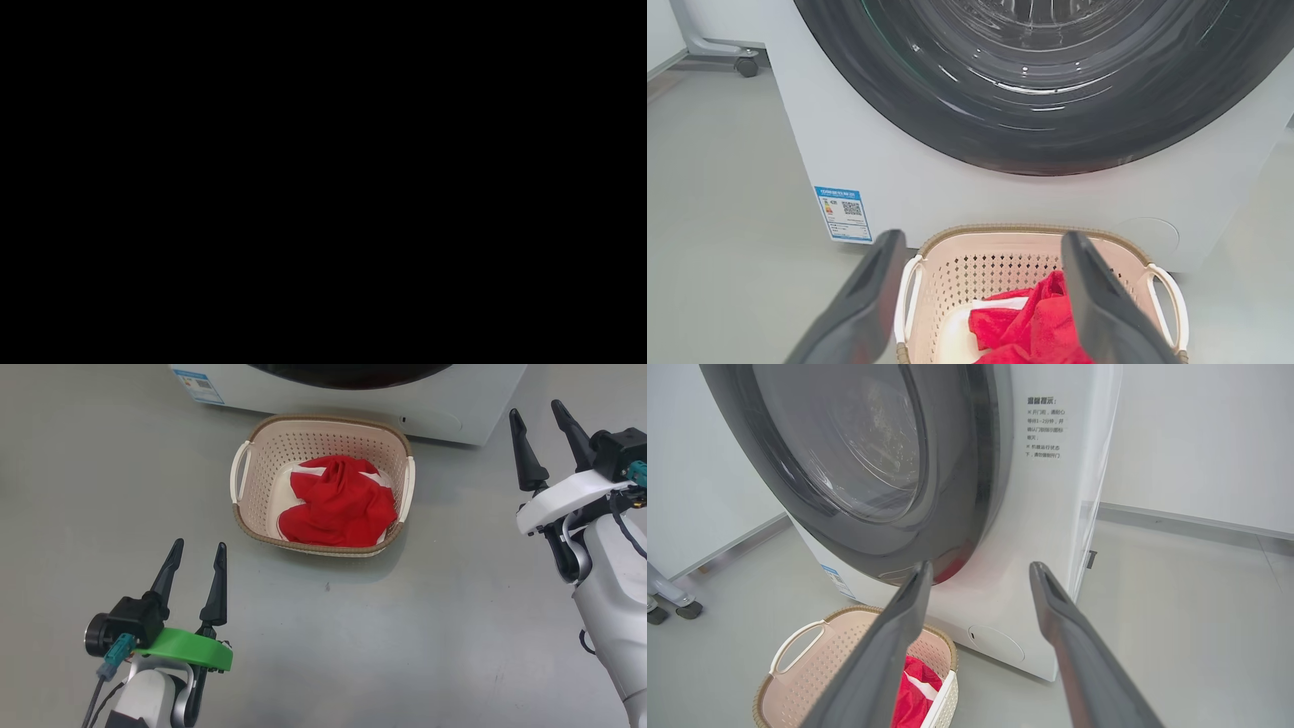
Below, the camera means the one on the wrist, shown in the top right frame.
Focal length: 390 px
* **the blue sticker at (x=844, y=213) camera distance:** 56.4 cm
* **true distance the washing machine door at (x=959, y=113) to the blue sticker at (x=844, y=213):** 25.8 cm
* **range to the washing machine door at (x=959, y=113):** 40.5 cm
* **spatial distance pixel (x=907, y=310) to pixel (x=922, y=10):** 30.0 cm
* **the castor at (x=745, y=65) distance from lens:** 106.2 cm
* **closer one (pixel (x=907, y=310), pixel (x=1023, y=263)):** pixel (x=907, y=310)
